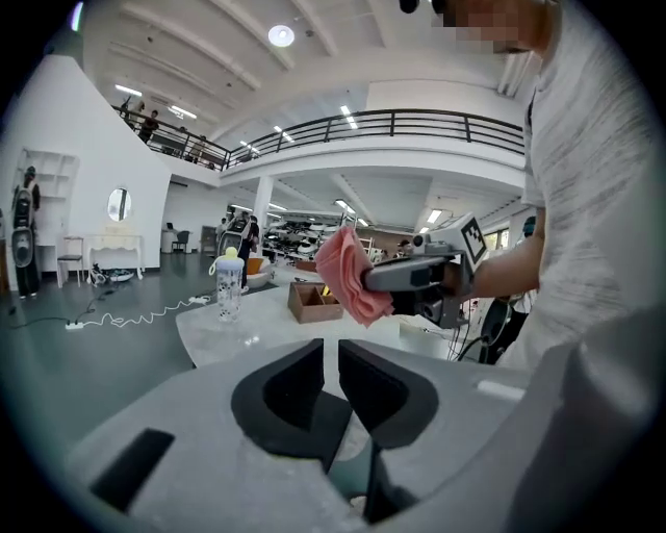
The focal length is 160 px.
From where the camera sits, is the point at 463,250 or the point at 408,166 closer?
the point at 463,250

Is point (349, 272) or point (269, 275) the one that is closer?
point (349, 272)

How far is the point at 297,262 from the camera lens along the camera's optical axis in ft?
11.704

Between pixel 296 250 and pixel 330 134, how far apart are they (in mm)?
2577

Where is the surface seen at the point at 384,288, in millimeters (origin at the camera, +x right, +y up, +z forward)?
(56, -29, 166)

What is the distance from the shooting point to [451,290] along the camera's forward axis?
0.589 ft

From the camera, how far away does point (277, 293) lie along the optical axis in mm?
799

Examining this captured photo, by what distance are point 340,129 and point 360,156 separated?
4.063 ft

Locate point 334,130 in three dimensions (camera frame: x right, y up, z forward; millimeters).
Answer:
(30, 2764, 2711)

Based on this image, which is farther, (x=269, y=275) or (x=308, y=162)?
(x=269, y=275)

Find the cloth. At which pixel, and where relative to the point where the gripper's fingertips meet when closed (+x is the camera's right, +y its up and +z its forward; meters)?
(349, 278), offset (0.009, 0.036, 0.059)

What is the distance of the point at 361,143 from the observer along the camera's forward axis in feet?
6.853

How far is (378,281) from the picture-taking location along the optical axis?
16.7 cm

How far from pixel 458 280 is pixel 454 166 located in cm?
246.5

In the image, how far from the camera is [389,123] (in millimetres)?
2243

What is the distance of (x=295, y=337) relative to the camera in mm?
455

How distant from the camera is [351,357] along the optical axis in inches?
3.56

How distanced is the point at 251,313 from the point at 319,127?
12.727 ft
